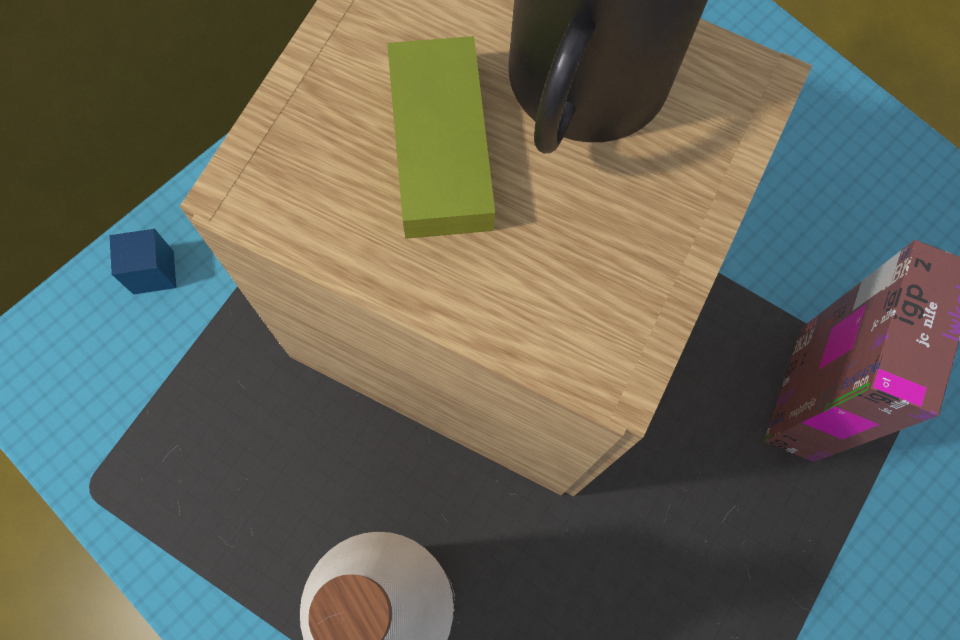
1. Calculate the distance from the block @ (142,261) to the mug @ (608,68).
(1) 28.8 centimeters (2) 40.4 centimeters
(2)
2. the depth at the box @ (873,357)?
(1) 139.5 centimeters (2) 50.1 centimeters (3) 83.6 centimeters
(2)
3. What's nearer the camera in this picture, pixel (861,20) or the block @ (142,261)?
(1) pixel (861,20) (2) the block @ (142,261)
(2)
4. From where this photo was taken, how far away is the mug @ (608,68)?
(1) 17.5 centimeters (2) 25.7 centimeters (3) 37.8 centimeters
(3)
